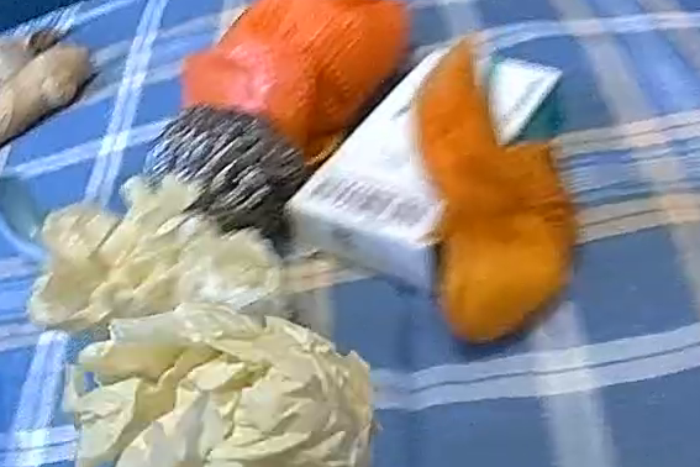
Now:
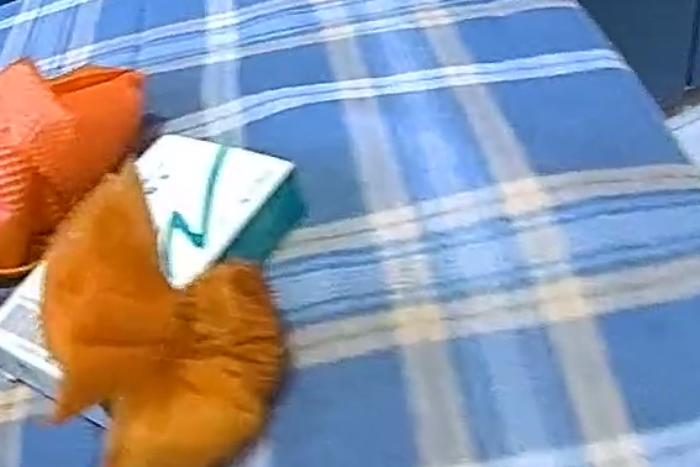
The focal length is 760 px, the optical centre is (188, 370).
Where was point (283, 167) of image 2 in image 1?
[552, 76]
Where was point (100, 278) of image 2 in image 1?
[468, 120]
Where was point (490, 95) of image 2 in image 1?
out of view
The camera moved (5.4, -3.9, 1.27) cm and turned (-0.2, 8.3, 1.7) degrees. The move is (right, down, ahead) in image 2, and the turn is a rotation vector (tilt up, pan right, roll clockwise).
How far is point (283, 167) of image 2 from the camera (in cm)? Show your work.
In image 1: (552, 76)
Lens distortion: too large to triangulate
Depth ~ 20.8 cm
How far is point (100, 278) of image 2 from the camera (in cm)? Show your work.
In image 1: (468, 120)
Lens distortion: too large to triangulate
Depth ~ 14.6 cm
